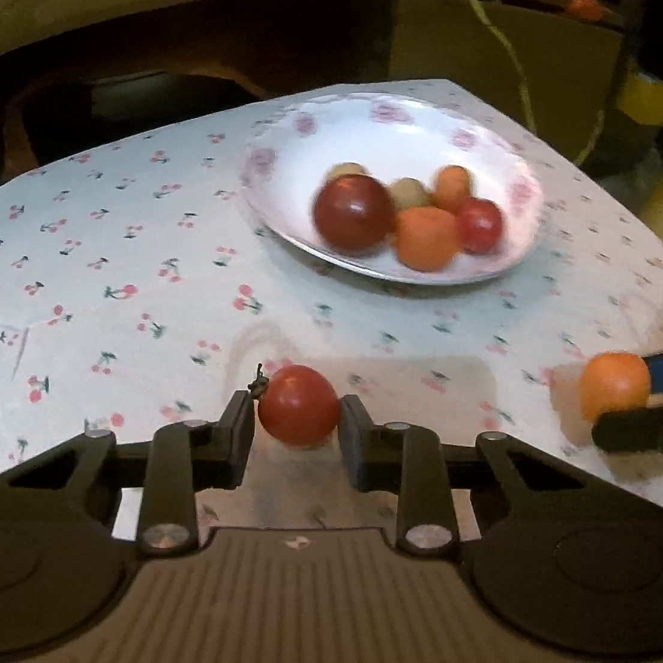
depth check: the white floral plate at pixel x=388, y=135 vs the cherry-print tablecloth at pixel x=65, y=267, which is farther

the white floral plate

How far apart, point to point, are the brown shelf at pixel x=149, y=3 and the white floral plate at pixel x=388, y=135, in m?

0.198 metres

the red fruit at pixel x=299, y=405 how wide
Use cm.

2.7 centimetres

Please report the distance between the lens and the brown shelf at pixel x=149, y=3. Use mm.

251 millimetres

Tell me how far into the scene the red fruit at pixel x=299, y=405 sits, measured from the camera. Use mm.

141 millimetres

